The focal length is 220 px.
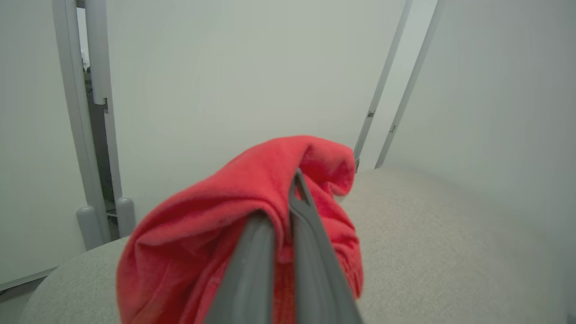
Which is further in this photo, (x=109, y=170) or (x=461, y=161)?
(x=461, y=161)

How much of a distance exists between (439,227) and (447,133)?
49.5cm

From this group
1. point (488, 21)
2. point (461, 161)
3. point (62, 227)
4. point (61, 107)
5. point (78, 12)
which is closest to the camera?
point (78, 12)

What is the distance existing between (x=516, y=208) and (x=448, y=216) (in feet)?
1.216

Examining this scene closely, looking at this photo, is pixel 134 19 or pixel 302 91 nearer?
pixel 134 19

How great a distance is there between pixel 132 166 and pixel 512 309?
0.799 meters

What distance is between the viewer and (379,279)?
0.322m

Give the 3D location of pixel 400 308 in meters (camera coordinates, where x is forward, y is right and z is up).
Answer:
(0.286, 0.155, -0.199)

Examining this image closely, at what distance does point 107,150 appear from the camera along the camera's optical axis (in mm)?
483

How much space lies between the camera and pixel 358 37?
0.803 m

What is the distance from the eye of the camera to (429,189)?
65.2 cm

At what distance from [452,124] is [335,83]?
45.9 centimetres

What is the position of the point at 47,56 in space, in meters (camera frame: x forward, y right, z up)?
(0.359, -0.419, 0.186)

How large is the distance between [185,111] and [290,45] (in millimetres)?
356

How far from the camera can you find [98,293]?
0.262 m

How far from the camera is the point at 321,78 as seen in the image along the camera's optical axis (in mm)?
787

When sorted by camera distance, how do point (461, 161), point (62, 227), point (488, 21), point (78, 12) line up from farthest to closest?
point (461, 161)
point (488, 21)
point (62, 227)
point (78, 12)

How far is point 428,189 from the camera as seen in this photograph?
0.650 meters

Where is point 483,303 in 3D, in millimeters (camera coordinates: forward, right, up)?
(316, 304, -219)

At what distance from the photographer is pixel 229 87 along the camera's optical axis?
59.4cm

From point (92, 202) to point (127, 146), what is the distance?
0.525ft

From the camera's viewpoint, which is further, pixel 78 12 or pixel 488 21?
pixel 488 21

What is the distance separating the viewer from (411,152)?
3.070ft
